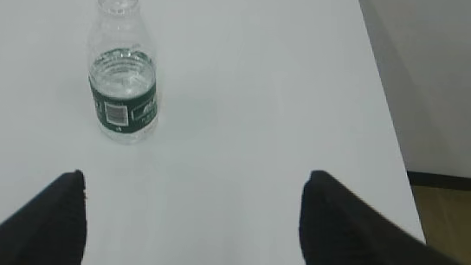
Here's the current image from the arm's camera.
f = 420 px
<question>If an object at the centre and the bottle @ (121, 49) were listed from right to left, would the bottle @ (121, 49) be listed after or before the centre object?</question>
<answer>after</answer>
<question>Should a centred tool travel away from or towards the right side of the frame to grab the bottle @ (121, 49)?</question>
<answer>away from</answer>
